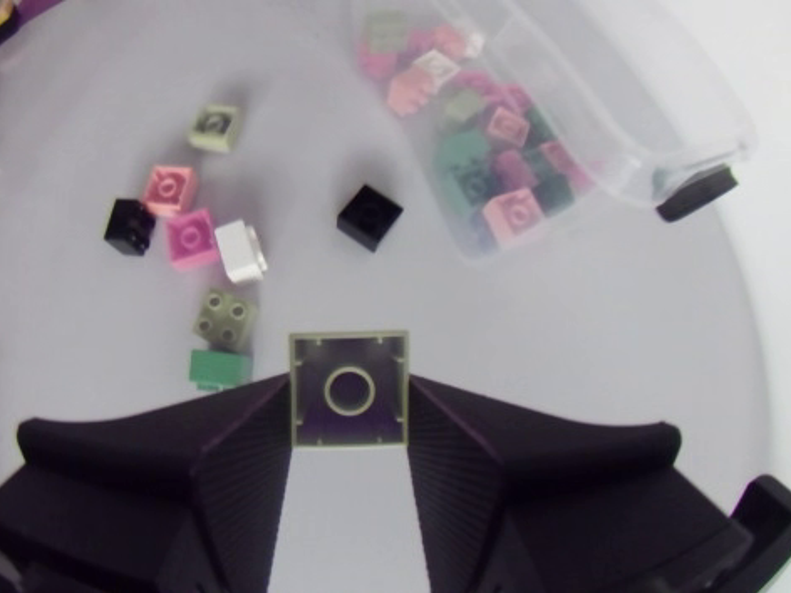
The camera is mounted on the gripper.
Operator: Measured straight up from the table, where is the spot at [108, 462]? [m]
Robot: About 0.197 m
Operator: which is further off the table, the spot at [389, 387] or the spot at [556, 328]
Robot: The spot at [389, 387]
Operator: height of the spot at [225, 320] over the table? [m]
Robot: About 0.020 m
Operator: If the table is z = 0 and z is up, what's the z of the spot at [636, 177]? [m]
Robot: About 0.172 m
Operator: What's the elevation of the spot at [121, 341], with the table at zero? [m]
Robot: About 0.000 m
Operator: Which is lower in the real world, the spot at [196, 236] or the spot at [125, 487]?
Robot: The spot at [196, 236]
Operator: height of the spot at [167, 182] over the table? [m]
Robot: About 0.019 m
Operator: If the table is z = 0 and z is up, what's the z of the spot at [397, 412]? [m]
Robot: About 0.135 m
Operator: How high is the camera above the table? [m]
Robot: About 0.242 m
